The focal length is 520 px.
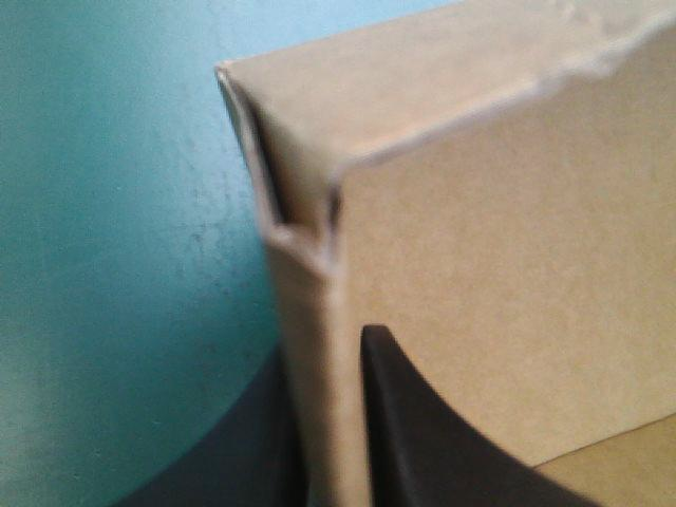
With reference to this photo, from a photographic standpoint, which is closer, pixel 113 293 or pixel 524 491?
pixel 524 491

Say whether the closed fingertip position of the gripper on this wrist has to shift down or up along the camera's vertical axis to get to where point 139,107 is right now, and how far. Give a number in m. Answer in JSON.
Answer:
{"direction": "up", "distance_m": 0.098}

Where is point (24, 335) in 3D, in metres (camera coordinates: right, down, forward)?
(-0.153, 0.054, 0.262)

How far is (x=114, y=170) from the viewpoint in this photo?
0.927 feet

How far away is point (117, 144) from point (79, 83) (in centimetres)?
3.9

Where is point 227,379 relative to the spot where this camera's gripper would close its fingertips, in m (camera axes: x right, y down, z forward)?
(-0.058, 0.049, 0.157)

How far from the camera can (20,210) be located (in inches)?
10.65

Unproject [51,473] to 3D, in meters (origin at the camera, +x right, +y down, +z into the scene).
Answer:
(-0.137, 0.119, 0.255)

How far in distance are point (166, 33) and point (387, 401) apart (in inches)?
10.90

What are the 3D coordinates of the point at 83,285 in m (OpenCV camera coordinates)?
(-0.128, 0.030, 0.271)

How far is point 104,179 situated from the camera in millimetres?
281

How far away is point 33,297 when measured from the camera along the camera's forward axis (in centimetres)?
26.5

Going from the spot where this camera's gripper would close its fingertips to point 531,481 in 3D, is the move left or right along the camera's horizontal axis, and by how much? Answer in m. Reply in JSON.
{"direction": "right", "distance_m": 0.022}

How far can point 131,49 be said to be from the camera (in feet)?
0.966

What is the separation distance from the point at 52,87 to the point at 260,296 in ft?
0.519

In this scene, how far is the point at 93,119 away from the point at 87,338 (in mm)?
116

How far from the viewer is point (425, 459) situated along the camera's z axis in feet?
0.221

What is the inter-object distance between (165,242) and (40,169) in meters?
0.073

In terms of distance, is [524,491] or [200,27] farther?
[200,27]

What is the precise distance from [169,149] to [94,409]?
0.140 meters

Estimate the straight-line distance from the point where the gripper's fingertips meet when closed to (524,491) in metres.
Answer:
0.064

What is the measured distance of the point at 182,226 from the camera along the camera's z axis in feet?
0.934

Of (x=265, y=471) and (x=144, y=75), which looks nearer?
(x=265, y=471)

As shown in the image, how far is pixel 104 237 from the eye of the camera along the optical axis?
0.276 metres

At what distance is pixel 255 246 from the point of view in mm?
291
